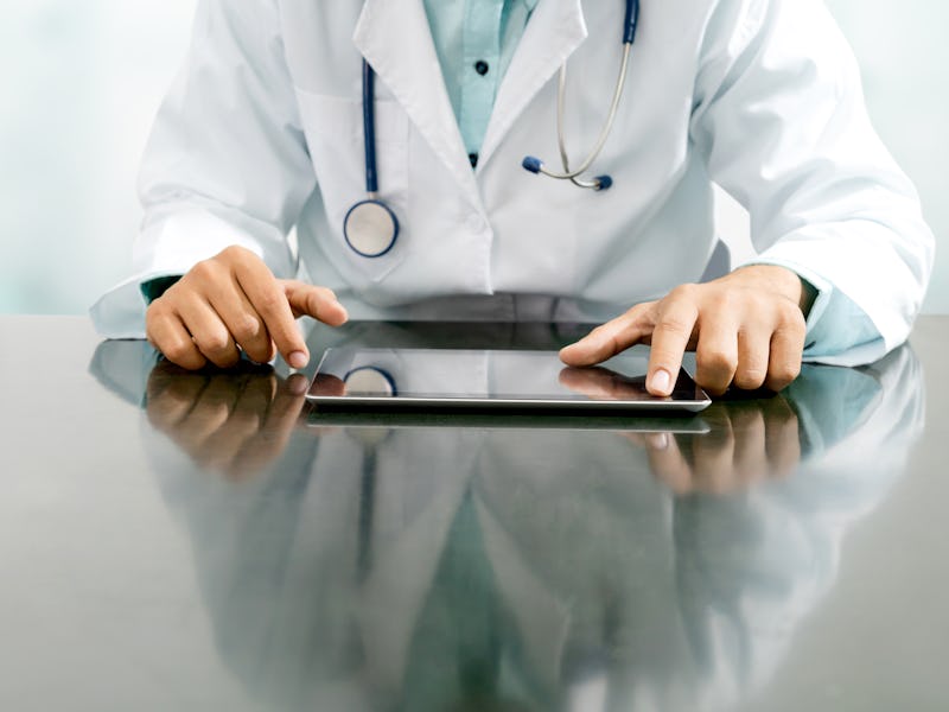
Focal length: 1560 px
Question: Distance of the stethoscope chest piece from the lens? Roughly is fine.
Answer: Roughly 1227 millimetres.

Question: How far from the camera would you say point (193, 536) is? Roughly is fine.
Answer: Approximately 734 millimetres.

Question: Say the depth of the tablet computer. Roughly is fine.
Answer: Estimated at 923 millimetres.

Question: Quick one: depth of point (906, 255)? Roughly is fine.
Answer: About 1111 millimetres.

Question: What's nearer the camera in this picture, point (607, 146) or point (337, 561)?
Answer: It's point (337, 561).

